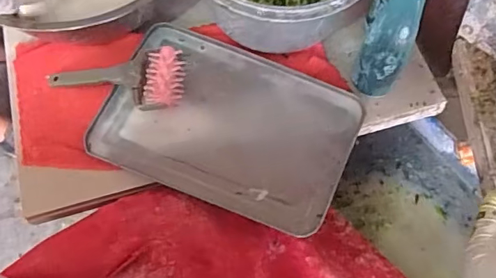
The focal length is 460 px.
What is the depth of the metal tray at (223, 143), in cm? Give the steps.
Edge pixels: (116, 85), (341, 175)
Physical span parallel to the image plane ≈ 33.4 cm
Apparent span = √((341 − 116)² + (175 − 85)²) = 242 px
Distance from the camera = focal length × physical span ÷ apparent span = 460 × 33.4 ÷ 242 = 63.5 cm
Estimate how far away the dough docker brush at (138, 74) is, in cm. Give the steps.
Edge pixels: (50, 86), (183, 52)
Physical span parallel to the image plane ≈ 19.3 cm
Apparent span = √((183 − 50)² + (86 − 52)²) = 137 px
Distance from the camera = focal length × physical span ÷ apparent span = 460 × 19.3 ÷ 137 = 64.8 cm
